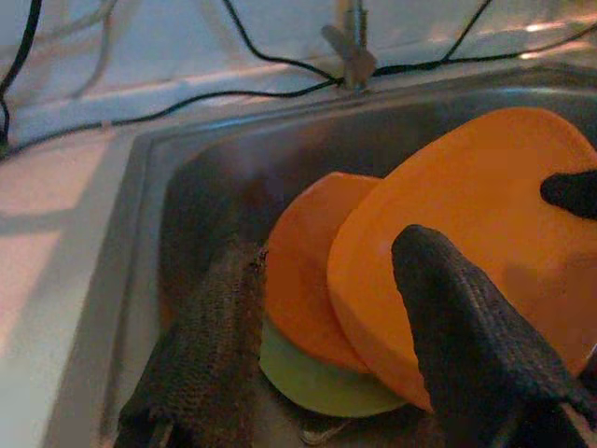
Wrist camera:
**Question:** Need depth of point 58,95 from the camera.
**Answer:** 15.5 inches

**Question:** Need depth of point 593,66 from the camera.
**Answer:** 18.4 inches

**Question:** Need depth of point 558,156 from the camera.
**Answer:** 9.7 inches

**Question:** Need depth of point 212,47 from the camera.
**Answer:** 16.3 inches

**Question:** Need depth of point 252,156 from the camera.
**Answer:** 15.3 inches

